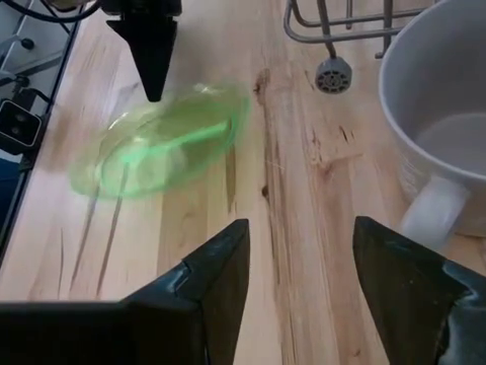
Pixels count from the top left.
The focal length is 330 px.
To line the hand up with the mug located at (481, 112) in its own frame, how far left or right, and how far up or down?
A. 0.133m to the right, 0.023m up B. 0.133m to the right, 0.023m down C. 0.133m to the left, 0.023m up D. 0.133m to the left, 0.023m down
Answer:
A.
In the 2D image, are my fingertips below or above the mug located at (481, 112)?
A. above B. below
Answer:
B.
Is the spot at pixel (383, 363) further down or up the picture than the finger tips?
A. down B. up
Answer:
A.
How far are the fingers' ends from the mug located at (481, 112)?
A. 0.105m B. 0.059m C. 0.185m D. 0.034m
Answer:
C.
